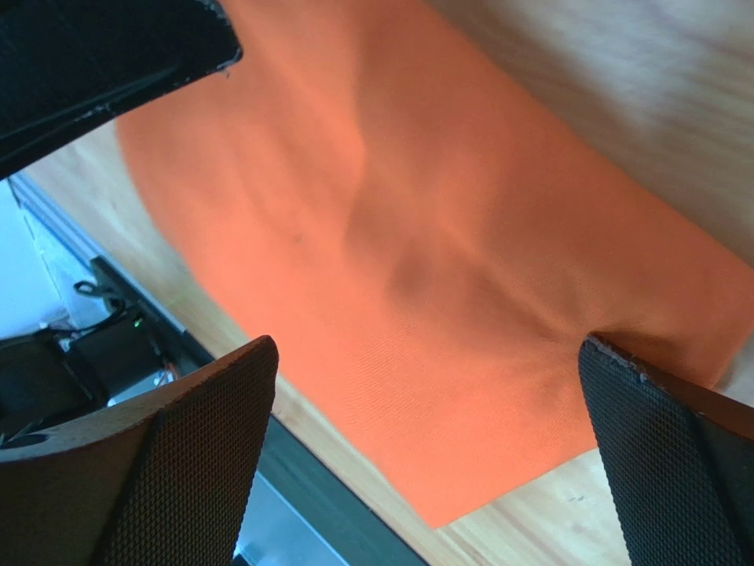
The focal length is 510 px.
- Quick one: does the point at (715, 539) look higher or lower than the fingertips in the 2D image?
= lower
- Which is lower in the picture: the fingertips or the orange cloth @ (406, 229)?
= the fingertips
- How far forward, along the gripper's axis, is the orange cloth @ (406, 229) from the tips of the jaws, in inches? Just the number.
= 1.9
